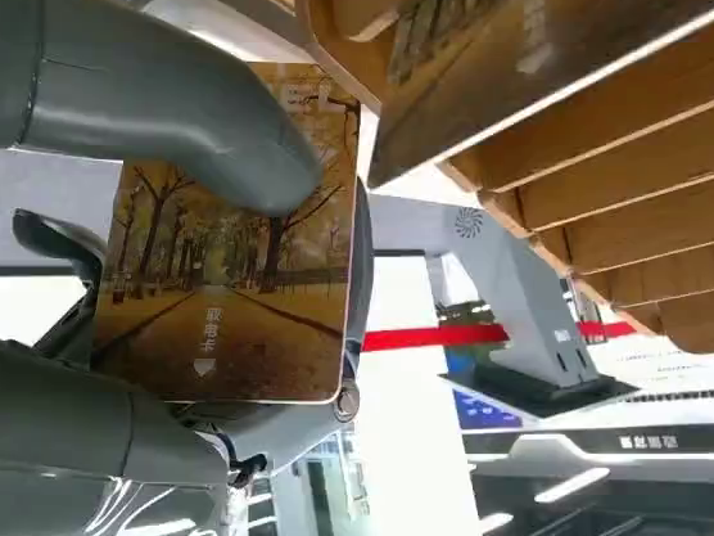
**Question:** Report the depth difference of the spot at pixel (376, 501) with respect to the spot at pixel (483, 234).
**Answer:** About 5.8 ft further away.

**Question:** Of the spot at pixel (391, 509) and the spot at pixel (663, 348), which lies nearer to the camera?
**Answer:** That would be the spot at pixel (391, 509).

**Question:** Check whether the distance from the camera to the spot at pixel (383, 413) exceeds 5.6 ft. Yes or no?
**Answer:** Yes

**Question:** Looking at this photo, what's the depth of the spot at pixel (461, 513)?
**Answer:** It's roughly 12.3 ft from the lens.

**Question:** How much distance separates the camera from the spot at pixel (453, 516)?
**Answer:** The camera is 12.1 ft from the spot at pixel (453, 516).

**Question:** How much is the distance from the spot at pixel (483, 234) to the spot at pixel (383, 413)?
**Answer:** Somewhere around 7.4 ft.

